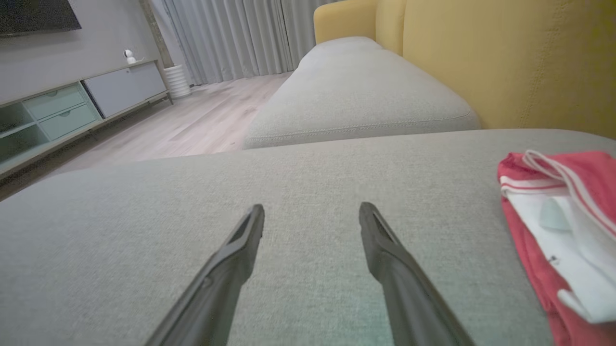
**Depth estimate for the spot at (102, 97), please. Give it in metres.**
about 1.912 metres

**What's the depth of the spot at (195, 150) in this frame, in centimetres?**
about 144.8 centimetres

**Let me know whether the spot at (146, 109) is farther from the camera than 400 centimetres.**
nope

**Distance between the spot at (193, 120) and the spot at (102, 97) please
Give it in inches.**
about 29.7 inches

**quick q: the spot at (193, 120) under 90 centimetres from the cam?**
nope

